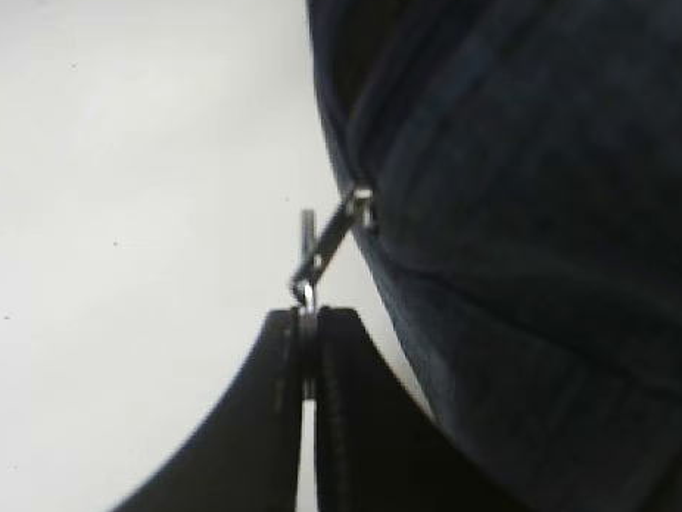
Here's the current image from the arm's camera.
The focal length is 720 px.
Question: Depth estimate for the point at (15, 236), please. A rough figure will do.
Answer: 24 centimeters

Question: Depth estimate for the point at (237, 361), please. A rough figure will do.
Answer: 21 centimeters

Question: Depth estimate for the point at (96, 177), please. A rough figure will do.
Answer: 25 centimeters

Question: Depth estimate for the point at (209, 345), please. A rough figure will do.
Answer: 21 centimeters

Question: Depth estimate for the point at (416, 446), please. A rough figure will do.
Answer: 8 centimeters

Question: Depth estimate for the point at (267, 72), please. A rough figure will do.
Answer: 26 centimeters

